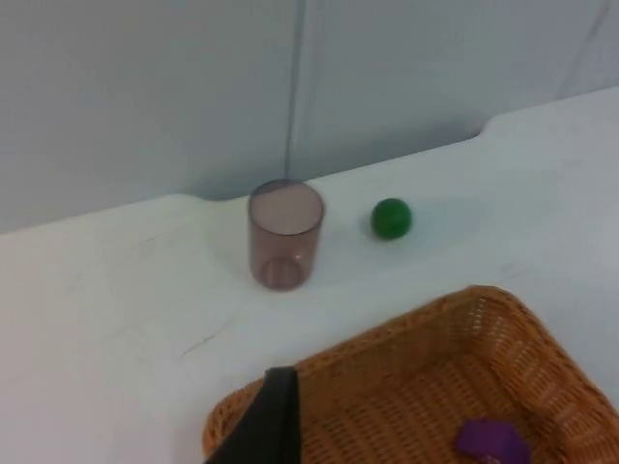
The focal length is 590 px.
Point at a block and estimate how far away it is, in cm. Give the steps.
Position in the image: (492, 442)
Endpoints: (456, 441), (525, 441)
Apparent size = 525 - 456 = 69 px
Physical size: about 5.5 cm
Distance from the camera = focal length * physical size / apparent size = 590 * 5.5 / 69 = 47.0 cm
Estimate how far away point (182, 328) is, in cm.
56.7
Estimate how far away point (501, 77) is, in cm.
77.8
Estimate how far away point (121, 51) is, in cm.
53.2
